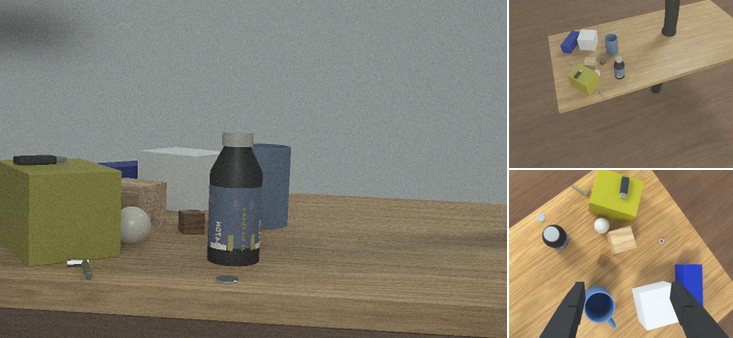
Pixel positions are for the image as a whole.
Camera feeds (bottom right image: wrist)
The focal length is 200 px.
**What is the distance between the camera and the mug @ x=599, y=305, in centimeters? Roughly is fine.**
53cm

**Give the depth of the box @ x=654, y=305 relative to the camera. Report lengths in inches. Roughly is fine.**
19in

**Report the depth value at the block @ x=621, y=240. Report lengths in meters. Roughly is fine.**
0.49m

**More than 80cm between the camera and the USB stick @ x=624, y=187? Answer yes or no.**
no

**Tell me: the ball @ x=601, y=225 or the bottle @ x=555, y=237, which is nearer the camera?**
the bottle

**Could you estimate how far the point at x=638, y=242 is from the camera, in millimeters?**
560mm

